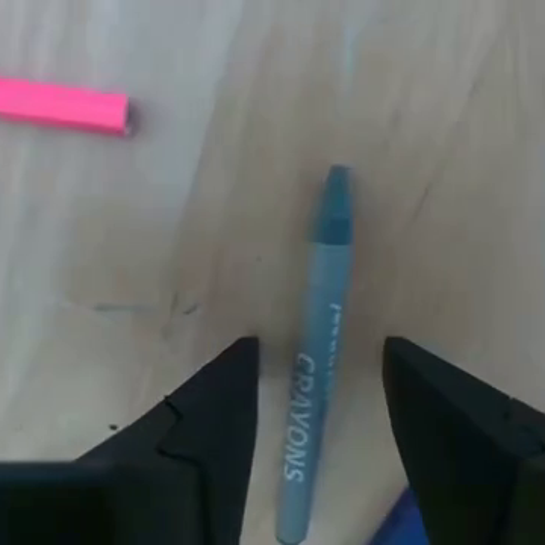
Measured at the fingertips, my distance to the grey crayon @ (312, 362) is 1.2cm.
